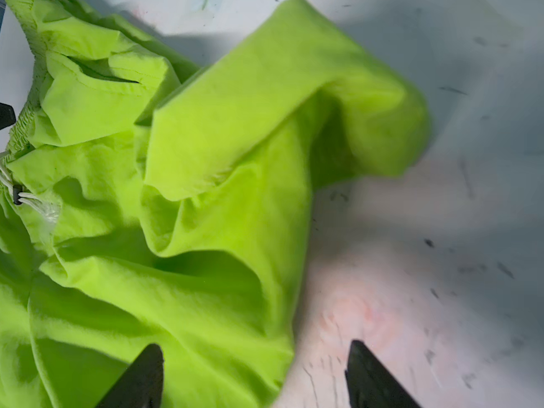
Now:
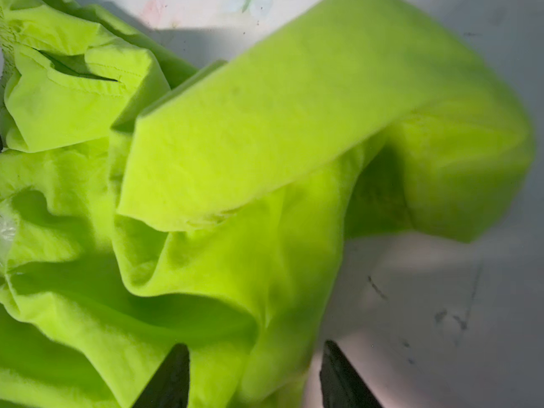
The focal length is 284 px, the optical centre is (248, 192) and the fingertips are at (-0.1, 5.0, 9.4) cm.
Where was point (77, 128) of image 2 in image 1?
[105, 124]
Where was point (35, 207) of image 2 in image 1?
[72, 193]
